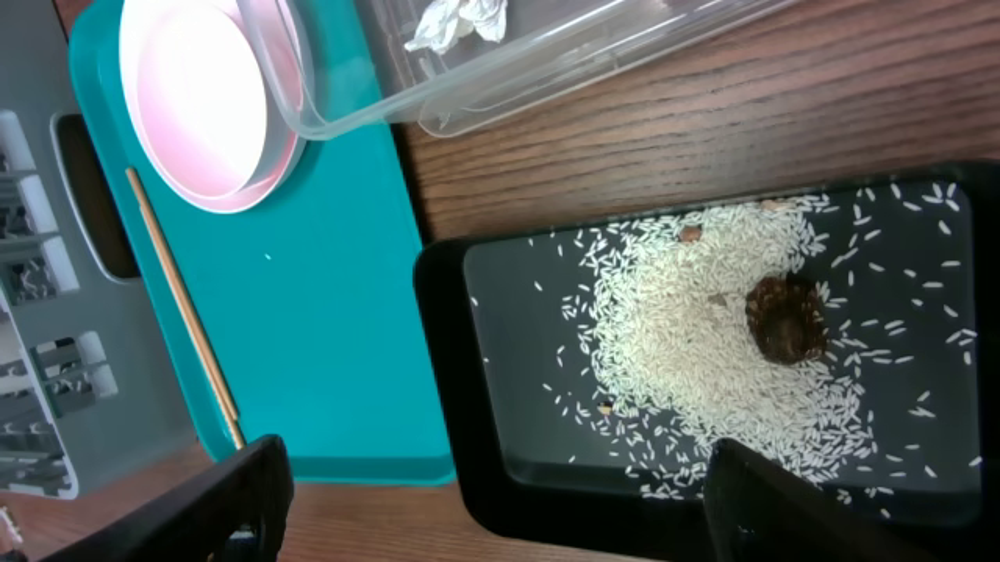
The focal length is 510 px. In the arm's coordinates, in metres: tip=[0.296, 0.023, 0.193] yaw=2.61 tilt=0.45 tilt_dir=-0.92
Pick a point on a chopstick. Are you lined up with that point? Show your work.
Chopstick: at (207, 356)
Where the gripper would land: (649, 258)
Gap right in the image ≈ -0.377 m
Gap up in the image ≈ -0.128 m
Image right, in the arm's axes = (cos(yaw), sin(yaw)) = (cos(2.61), sin(2.61)) = (-0.862, 0.507)
Image up, in the arm's axes = (-sin(yaw), cos(yaw)) = (-0.507, -0.862)
Move = gap right × image right + gap up × image up = -0.377 × (-0.862, 0.507) + (-0.128) × (-0.507, -0.862) = (0.390, -0.081) m
Target = tip + move = (0.296, 0.023) + (0.390, -0.081) = (0.686, -0.058) m
Distance to move = √(0.390² + (-0.081)²) = 0.398 m
Lined up (within 0.02 m)? 0.398 ≥ 0.02, so no
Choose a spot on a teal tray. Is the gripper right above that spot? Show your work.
Teal tray: at (310, 320)
Where the gripper would land: (649, 258)
Gap right in the image ≈ -0.250 m
Gap up in the image ≈ -0.075 m
Image right, in the arm's axes = (cos(yaw), sin(yaw)) = (cos(2.61), sin(2.61)) = (-0.862, 0.507)
Image up, in the arm's axes = (-sin(yaw), cos(yaw)) = (-0.507, -0.862)
Move = gap right × image right + gap up × image up = -0.250 × (-0.862, 0.507) + (-0.075) × (-0.507, -0.862) = (0.254, -0.062) m
Target = tip + move = (0.296, 0.023) + (0.254, -0.062) = (0.550, -0.039) m
Distance to move = √(0.254² + (-0.062)²) = 0.261 m
Lined up (within 0.02 m)? 0.261 ≥ 0.02, so no
